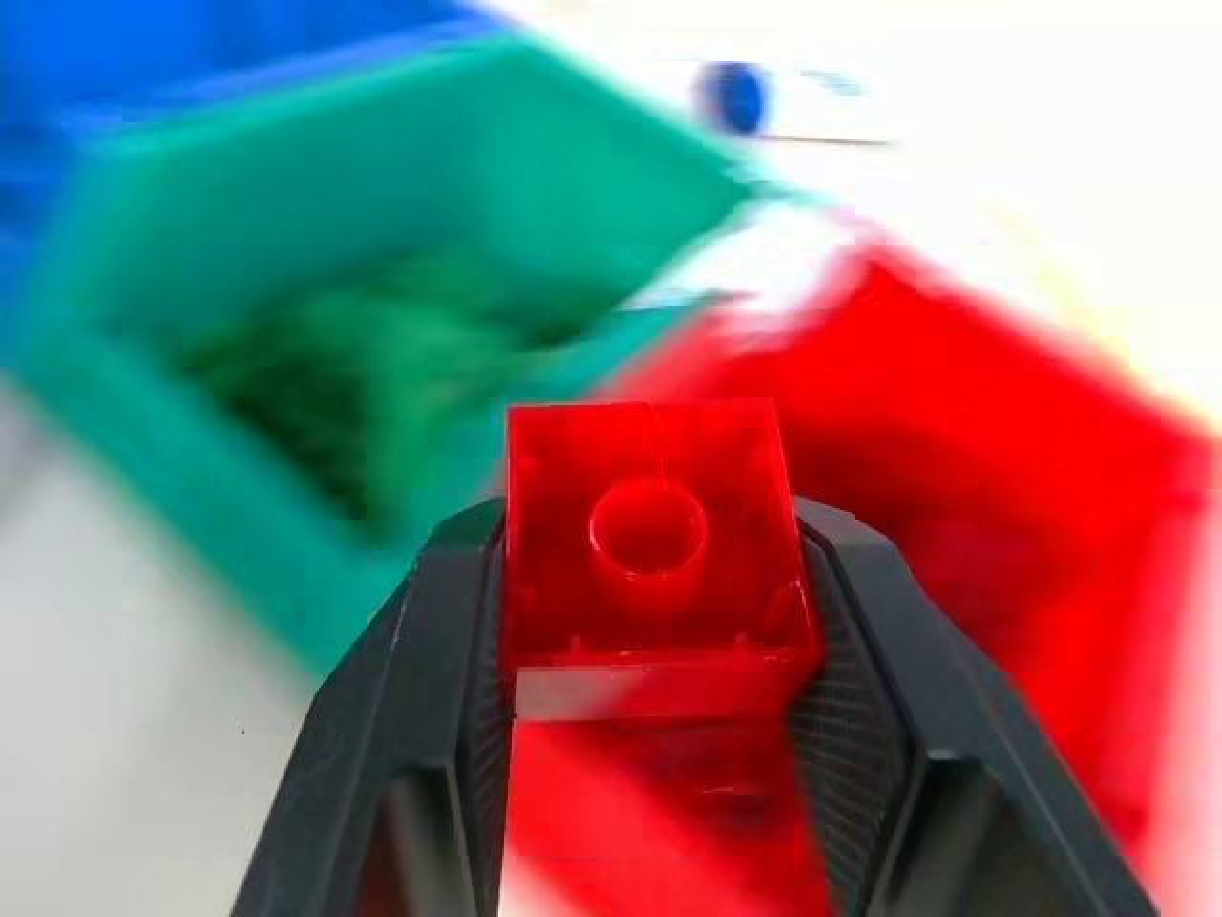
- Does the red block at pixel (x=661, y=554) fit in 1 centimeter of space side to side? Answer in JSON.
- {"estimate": false}
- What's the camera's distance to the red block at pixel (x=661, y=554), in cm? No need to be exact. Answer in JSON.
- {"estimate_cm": 8}
